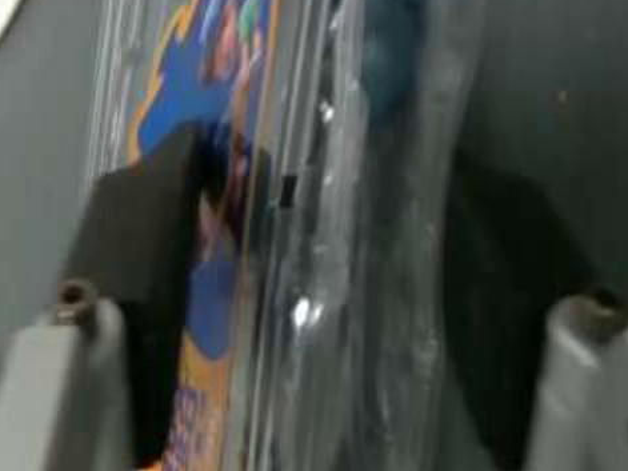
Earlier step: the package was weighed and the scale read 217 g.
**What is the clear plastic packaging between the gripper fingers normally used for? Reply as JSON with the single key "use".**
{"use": "holding and protecting a product"}

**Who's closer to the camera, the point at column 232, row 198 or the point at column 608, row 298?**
The point at column 608, row 298

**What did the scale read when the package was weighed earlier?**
217 g

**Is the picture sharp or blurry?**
Blurry

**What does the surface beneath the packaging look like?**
It is a plain, dark grey surface.

